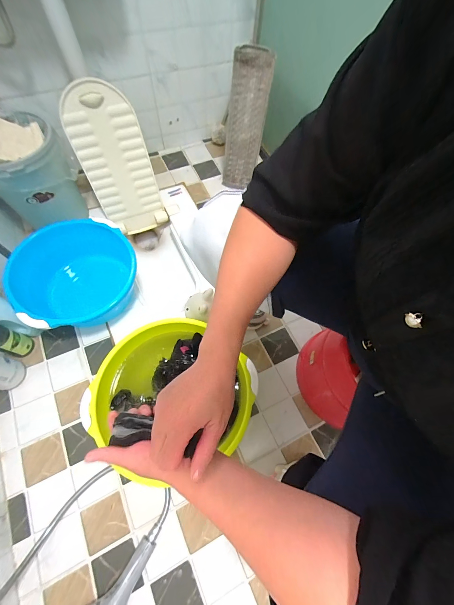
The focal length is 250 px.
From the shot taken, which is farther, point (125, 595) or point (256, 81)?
point (256, 81)

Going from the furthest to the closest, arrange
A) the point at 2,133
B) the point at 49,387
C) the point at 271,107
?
the point at 271,107, the point at 2,133, the point at 49,387

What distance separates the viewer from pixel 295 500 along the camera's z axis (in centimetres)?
21.9

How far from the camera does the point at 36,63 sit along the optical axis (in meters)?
0.815

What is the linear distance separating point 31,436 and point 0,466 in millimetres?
81

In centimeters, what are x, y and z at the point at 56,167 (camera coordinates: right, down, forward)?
(-49.6, -39.0, 76.5)

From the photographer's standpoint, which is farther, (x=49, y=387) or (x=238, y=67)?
(x=238, y=67)

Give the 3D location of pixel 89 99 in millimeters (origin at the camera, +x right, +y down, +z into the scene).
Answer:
(-402, -594, 783)

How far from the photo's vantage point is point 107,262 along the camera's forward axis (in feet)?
2.965

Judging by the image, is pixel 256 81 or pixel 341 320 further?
pixel 256 81

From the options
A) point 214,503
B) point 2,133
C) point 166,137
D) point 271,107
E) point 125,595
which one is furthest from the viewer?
point 166,137

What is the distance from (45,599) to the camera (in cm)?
49.9

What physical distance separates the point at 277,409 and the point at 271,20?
48.51 inches

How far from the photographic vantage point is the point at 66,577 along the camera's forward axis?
0.516 metres

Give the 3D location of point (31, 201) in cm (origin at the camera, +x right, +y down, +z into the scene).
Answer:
(-58.9, -29.9, 78.9)

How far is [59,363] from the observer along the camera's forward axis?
731mm

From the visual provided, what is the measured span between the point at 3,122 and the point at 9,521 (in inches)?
42.42

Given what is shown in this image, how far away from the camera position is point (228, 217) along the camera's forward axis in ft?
1.314

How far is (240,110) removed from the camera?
0.902 m

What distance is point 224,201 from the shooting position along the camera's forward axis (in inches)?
15.72

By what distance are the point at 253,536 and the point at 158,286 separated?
926 millimetres

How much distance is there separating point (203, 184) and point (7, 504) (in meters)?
1.182

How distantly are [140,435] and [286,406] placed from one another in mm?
503
